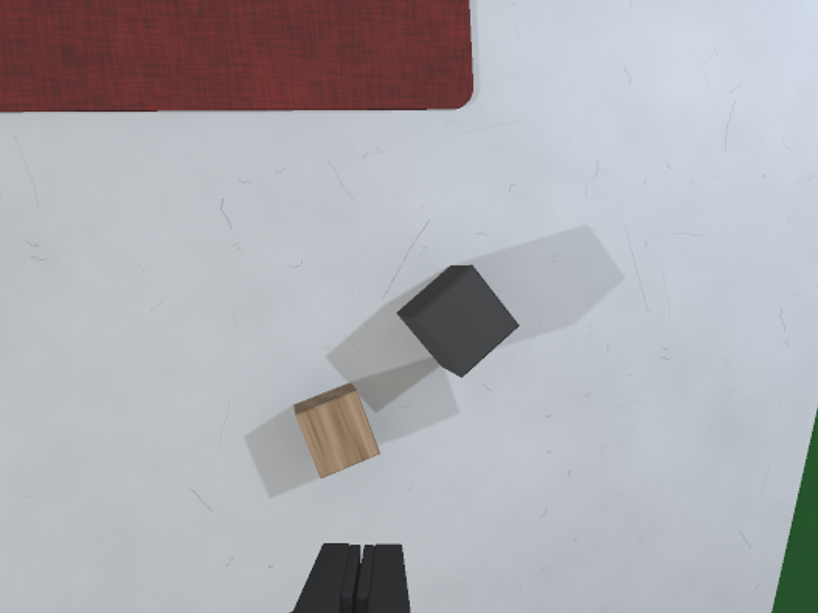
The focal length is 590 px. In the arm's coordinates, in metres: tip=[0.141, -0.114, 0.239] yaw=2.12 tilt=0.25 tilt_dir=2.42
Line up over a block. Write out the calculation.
Block: pixel (336, 430)
Where the gripper would land: (313, 413)
Error right in the picture: about 0.010 m
Error up in the picture: about -0.008 m
Picture right, in the arm's axes = (cos(yaw), sin(yaw)) = (cos(2.12), sin(2.12)) = (-0.522, 0.853)
Picture up, in the arm's axes = (-sin(yaw), cos(yaw)) = (-0.853, -0.522)
Move = error right * picture right + error up * picture up = 0.010 * (-0.522, 0.853) + (-0.008) * (-0.853, -0.522) = (0.002, 0.013) m
New position = tip + move = (0.141, -0.114) + (0.002, 0.013) = (0.143, -0.101) m
Distance to move = sqrt(0.002^2 + 0.013^2) = 0.013 m
Lined up to begin with (within 0.02 m)? 0.013 < 0.02, so yes
